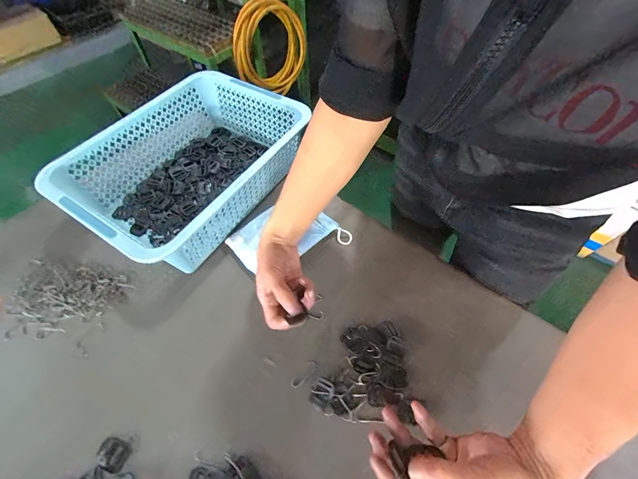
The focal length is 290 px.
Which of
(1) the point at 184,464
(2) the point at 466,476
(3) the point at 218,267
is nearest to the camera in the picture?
(2) the point at 466,476

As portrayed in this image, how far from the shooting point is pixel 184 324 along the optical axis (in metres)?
0.452

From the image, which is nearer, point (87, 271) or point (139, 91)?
point (87, 271)

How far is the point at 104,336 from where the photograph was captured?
44.3 centimetres

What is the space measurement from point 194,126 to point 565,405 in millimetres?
745

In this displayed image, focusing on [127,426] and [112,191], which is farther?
[112,191]

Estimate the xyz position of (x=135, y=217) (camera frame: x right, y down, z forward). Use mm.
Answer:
(-345, -42, 552)

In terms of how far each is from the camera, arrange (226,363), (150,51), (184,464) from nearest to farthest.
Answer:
(184,464) → (226,363) → (150,51)

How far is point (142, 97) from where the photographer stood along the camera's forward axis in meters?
1.713

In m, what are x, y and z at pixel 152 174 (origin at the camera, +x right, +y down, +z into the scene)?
(-0.341, -0.132, 0.599)

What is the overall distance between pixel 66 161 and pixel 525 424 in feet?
2.304

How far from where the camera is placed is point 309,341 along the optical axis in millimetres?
441

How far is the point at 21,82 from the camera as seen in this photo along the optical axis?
195.5 cm

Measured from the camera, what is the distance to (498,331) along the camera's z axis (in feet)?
1.396

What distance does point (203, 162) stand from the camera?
0.618 meters

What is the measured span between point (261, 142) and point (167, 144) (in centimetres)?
19.4

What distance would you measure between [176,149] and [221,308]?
1.235 ft

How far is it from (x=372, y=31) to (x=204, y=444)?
1.598ft

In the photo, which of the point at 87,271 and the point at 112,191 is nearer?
the point at 87,271

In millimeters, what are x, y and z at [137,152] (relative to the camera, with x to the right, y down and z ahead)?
(-354, -169, 571)

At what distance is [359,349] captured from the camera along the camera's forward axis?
0.418 m

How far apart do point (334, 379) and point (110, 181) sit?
20.91 inches

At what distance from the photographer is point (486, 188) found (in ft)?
1.170
